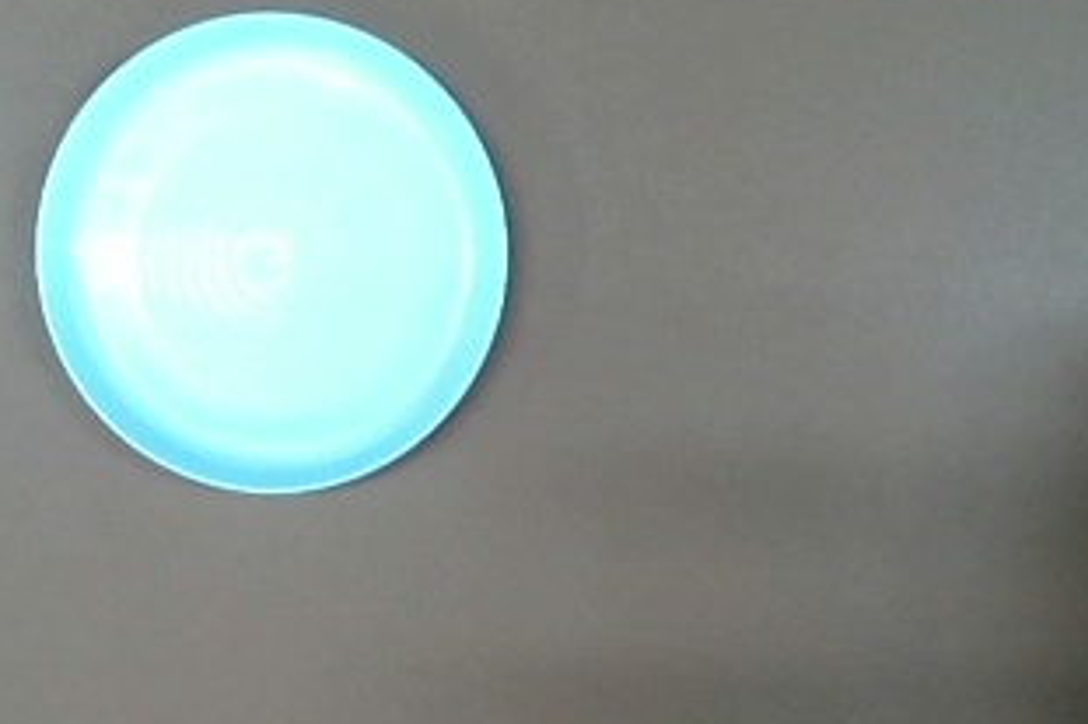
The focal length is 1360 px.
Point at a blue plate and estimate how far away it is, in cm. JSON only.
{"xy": [274, 250], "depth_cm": 54.2}
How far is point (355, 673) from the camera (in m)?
0.573
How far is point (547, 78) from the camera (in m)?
0.538
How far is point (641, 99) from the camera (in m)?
0.538
